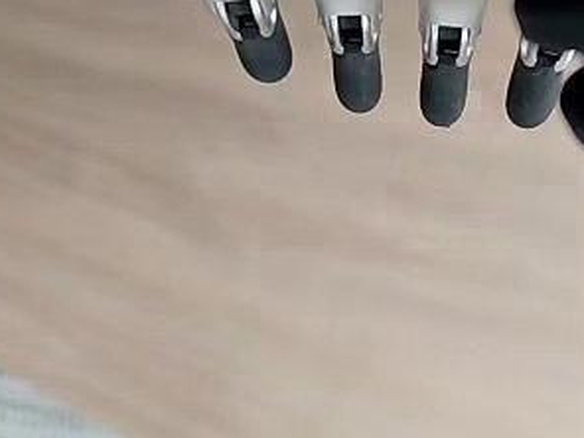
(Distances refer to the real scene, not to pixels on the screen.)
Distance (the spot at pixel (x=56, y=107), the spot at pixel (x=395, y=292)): 335 millimetres.
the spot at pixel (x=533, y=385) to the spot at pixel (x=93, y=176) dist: 356 millimetres.
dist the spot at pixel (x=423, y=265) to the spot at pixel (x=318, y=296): 70 millimetres.
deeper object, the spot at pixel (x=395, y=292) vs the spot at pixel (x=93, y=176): The spot at pixel (x=93, y=176).
